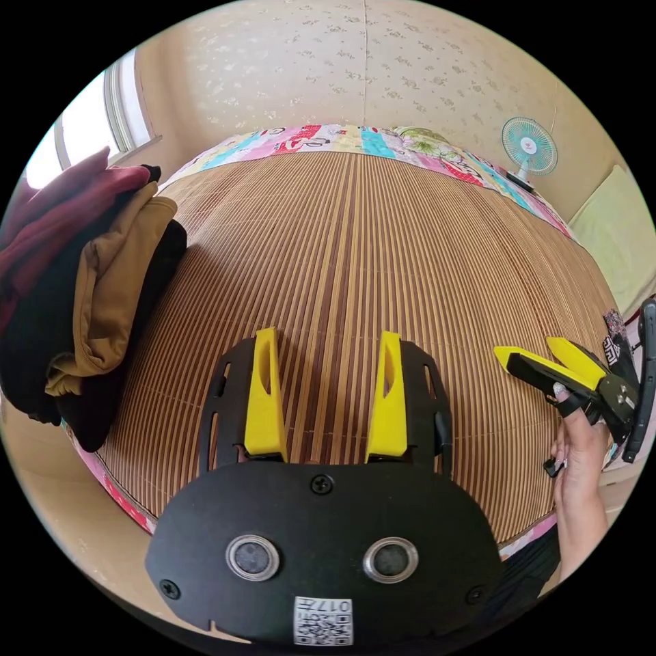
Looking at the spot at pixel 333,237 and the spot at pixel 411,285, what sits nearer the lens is the spot at pixel 411,285.
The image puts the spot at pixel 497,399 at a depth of 144 millimeters.
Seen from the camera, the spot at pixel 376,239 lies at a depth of 245 millimeters.
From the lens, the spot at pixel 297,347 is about 174 millimeters away.
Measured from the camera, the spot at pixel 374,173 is 379 millimeters away.
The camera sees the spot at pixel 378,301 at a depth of 197 millimeters.
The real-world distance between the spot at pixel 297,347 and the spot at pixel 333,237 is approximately 165 millimeters.
